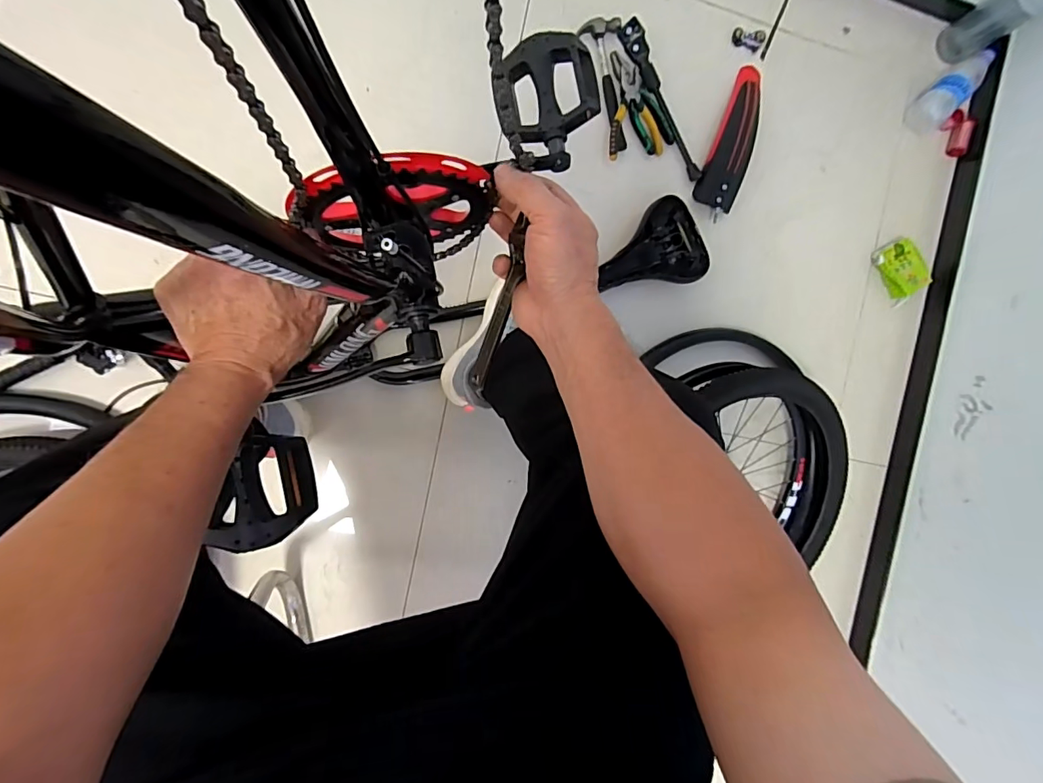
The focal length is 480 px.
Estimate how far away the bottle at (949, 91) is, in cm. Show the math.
Edge pixels: (910, 129), (993, 50)
Actual span ≈ 22.3 cm
Span in pixels = √((993 - 910)² + (129 - 50)²) = 115 px
Depth = focal length × actual span / span in pixels = 480 × 22.3 / 115 = 93.1 cm
